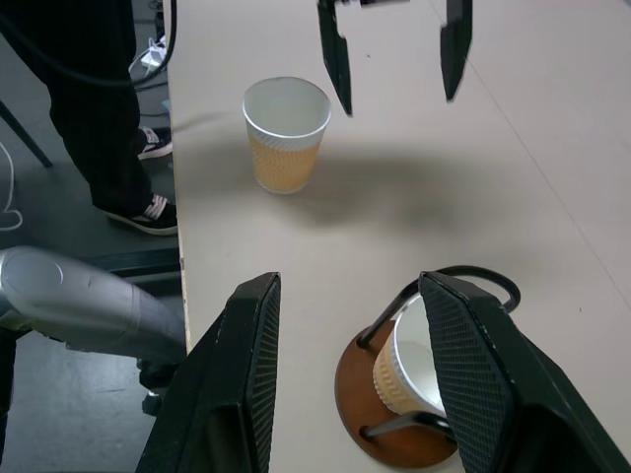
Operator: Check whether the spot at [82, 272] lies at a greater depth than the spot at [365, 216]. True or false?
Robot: True.
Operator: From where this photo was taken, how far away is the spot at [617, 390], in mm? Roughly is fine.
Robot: 318
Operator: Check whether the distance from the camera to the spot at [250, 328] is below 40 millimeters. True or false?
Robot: False.
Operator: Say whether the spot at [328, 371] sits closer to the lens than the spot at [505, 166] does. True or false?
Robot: True.
